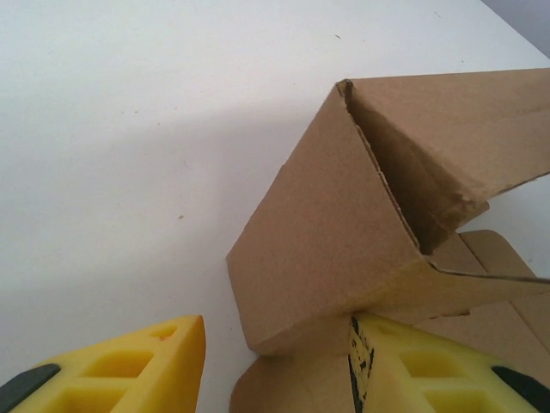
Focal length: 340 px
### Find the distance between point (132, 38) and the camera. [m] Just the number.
0.204

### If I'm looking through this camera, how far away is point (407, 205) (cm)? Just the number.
7.1

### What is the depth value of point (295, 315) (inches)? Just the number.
3.9

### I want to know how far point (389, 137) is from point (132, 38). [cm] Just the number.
19.3

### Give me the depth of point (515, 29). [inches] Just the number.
19.8

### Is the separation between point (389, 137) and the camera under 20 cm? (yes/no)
yes

